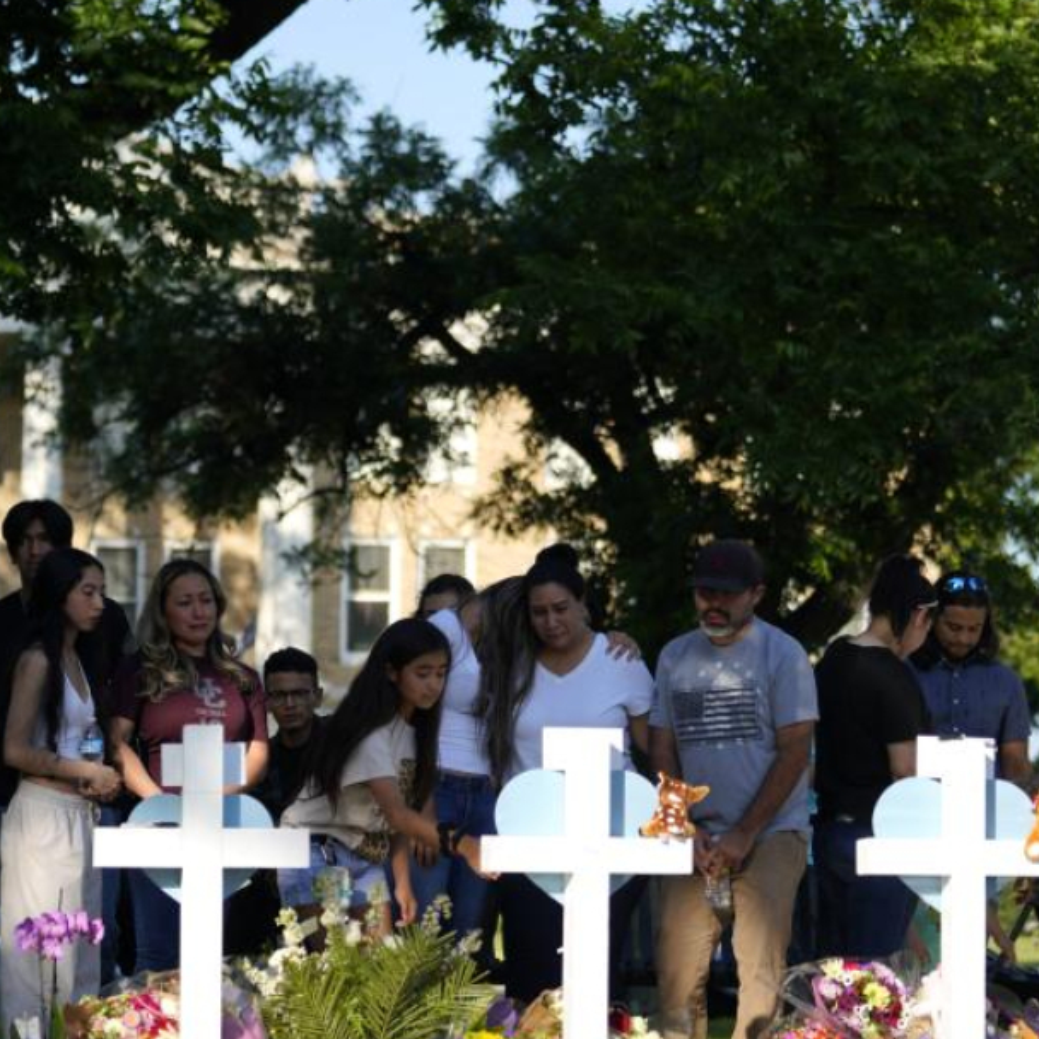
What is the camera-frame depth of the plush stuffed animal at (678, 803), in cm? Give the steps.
Edges: (680, 778), (661, 839)
Real span across the line of sight ≈ 19.0 cm
Apparent span = √((680 − 661)² + (839 − 778)²) = 64 px
Focal length ≈ 3170 px
Distance = focal length × real span / apparent span = 3170 × 19.0 / 64 = 941.1 cm
